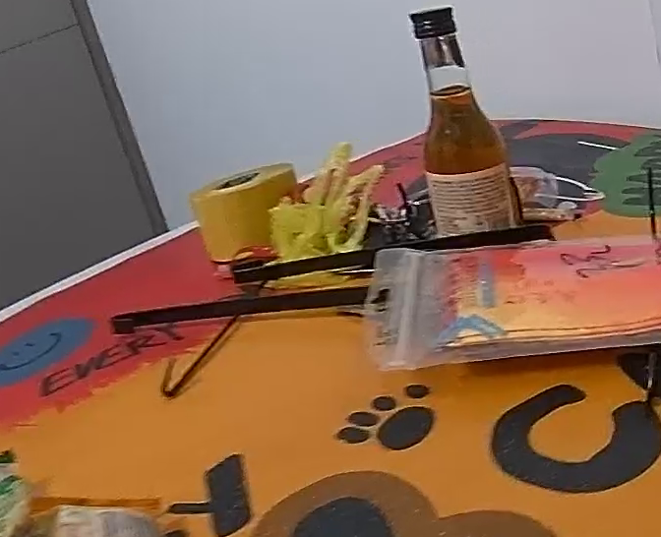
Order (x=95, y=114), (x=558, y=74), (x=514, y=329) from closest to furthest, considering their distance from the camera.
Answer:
(x=514, y=329), (x=558, y=74), (x=95, y=114)

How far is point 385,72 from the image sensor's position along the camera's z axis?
3.312 ft

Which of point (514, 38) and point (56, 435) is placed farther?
point (514, 38)

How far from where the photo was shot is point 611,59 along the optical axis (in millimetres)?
686

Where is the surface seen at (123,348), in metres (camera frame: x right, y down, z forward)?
(-0.128, 0.048, 0.442)

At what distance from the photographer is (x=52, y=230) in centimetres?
197.2

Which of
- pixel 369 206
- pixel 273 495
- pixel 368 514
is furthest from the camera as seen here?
pixel 369 206

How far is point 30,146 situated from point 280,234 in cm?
166.0

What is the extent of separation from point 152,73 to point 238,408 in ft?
5.071

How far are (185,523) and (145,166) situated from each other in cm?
189.9

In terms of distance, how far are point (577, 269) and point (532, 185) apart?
145 millimetres

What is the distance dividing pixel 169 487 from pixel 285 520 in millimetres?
63

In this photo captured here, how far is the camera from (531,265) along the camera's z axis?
0.355m

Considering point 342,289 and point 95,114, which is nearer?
point 342,289

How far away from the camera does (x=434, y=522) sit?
0.238 metres

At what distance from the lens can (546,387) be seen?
0.971ft

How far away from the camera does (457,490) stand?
250 mm

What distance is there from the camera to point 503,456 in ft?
0.859

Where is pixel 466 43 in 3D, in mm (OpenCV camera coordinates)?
(167, -273, 852)

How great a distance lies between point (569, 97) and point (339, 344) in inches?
20.13

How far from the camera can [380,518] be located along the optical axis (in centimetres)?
24.6

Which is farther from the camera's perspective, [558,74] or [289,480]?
[558,74]

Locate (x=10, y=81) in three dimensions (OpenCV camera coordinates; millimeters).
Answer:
(-842, -543, 1839)
